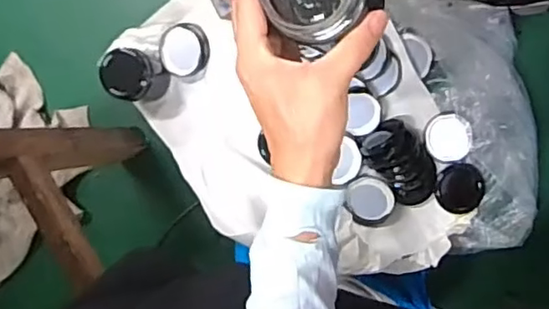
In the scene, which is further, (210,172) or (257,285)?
(210,172)

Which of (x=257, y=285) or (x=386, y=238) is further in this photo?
(x=386, y=238)

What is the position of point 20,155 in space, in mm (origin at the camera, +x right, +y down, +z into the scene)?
(-239, 3, 622)

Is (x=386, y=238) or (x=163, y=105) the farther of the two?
(x=163, y=105)

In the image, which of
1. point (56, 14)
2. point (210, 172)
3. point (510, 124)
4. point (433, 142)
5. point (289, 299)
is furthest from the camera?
point (433, 142)

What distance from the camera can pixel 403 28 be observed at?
73.3 cm

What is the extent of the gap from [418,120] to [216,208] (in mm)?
279

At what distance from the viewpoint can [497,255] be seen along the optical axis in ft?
2.363

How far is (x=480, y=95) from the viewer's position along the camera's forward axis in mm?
688

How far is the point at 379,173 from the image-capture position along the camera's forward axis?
29.46 inches

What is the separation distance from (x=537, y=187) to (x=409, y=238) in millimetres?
171

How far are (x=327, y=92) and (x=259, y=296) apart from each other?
0.138m

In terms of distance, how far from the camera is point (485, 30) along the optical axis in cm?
67.5

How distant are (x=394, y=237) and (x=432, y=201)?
0.072 metres

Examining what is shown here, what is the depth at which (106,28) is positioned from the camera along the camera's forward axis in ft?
3.017

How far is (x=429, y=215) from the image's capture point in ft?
2.422

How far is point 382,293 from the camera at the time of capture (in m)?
0.732

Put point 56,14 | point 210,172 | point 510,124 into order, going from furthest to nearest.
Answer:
point 56,14, point 210,172, point 510,124

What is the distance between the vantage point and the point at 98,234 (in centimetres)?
86.5

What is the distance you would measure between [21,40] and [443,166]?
0.622 m

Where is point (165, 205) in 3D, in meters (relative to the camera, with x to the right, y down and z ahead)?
(-0.142, 0.071, 0.833)

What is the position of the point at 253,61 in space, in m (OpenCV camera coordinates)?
(-0.011, -0.054, 0.361)

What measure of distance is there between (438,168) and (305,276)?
1.458 ft
